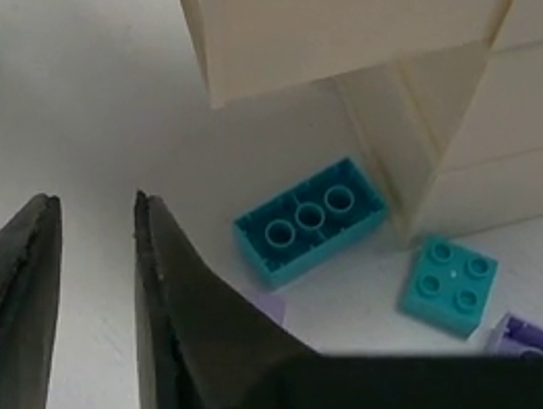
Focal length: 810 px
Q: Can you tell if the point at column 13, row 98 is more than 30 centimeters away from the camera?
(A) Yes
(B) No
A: A
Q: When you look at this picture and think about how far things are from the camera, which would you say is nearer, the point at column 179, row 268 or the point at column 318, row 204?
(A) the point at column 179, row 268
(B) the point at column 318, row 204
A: A
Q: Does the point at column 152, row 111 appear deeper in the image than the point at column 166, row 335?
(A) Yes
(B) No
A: A
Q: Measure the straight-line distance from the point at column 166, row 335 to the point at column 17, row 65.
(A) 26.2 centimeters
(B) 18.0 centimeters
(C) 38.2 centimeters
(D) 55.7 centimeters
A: C
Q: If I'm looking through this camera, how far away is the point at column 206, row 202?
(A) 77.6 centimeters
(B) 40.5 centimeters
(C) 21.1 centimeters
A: B
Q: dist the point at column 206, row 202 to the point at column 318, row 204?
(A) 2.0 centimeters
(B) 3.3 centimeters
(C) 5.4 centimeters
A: C
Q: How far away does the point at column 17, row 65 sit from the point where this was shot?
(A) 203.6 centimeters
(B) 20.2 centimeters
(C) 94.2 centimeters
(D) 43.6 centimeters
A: D
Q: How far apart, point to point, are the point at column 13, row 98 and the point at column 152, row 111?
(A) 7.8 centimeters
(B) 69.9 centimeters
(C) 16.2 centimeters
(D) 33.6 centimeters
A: A
